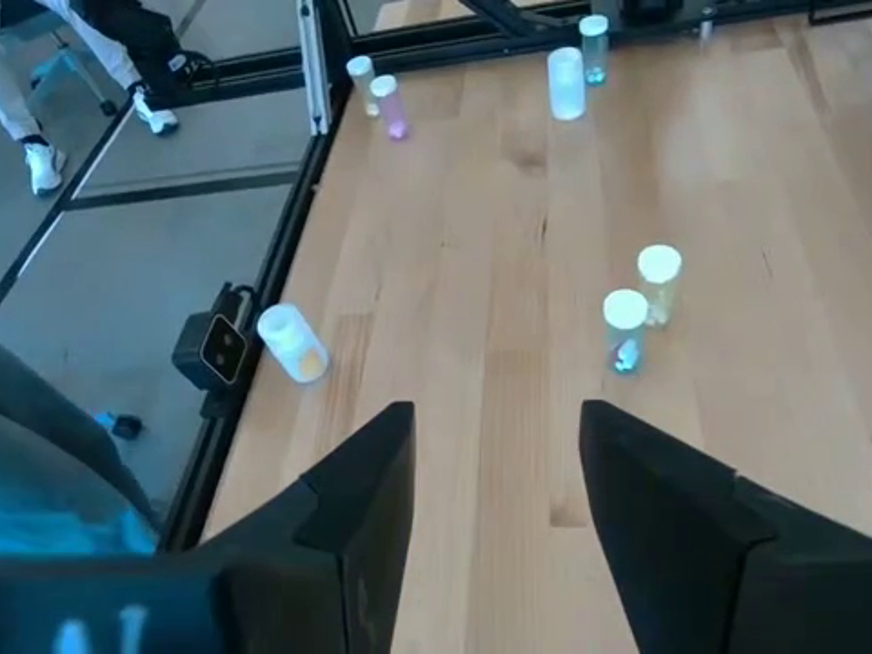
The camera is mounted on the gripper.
<question>Which way should the end effector shift to line up with the small bottle at (293, 342), left or right? Answer in a sentence.</question>
<answer>The answer is left.</answer>
<question>How far do I need to slide sideways to line up with the white cap at (627, 306) in cm? Tell me briefly.</question>
<answer>About 9.6 centimeters right, I think.</answer>
<question>What is the remaining forward travel for the fingers to reach the white cap at (627, 306) in cm? Tell me briefly.</question>
<answer>Estimated 25.0 centimeters.</answer>
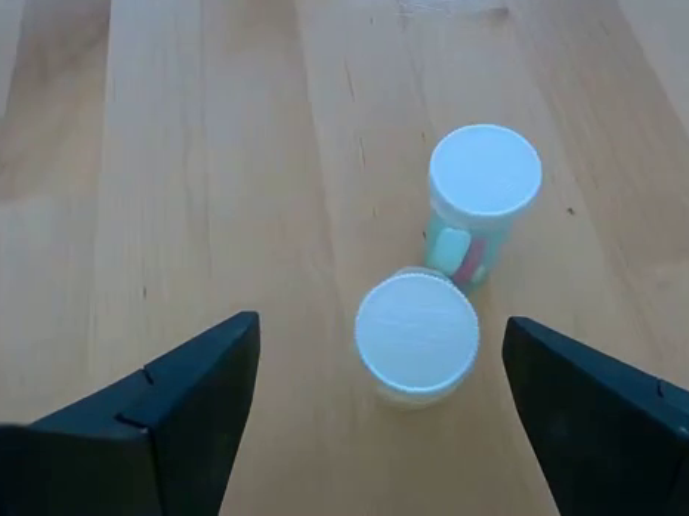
<question>How far do I need to slide sideways to line up with the round cap at (416, 318) in cm? Tell me briefly.</question>
<answer>About 0.7 centimeters right, I think.</answer>
